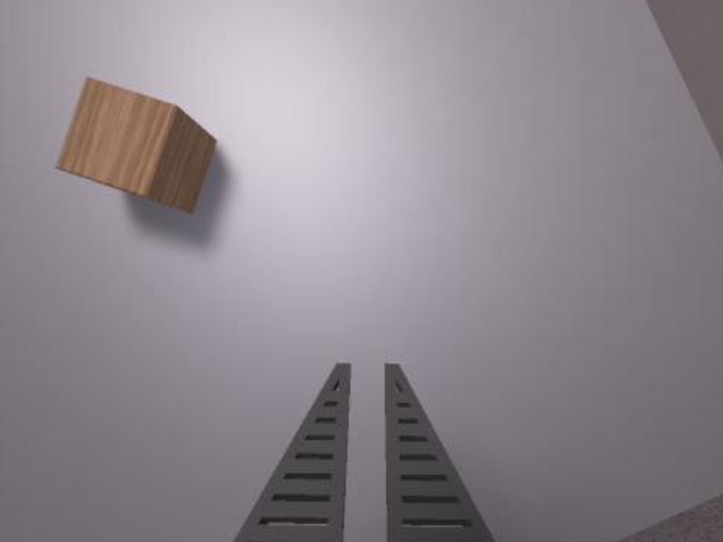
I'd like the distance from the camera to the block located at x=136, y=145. Roughly 0.195 metres
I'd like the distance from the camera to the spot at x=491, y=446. Roughly 0.235 metres
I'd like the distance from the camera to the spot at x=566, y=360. Roughly 0.235 metres
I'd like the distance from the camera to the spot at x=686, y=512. Roughly 0.823 metres
